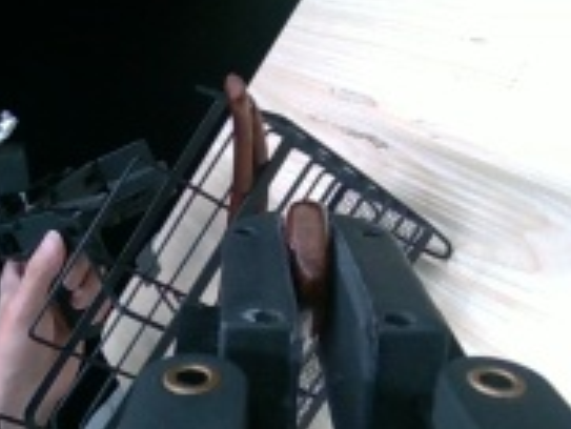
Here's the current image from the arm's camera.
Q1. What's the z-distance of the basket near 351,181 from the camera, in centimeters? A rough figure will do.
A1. 34 centimeters.

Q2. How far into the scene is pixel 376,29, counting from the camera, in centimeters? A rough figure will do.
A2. 51 centimeters.

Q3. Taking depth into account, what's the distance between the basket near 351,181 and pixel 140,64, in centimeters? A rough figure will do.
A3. 87 centimeters.

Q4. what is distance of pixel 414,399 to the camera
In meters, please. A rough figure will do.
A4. 0.08 meters.

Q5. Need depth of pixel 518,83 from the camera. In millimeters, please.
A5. 389 millimeters.

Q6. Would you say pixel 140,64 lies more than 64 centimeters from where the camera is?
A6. Yes.

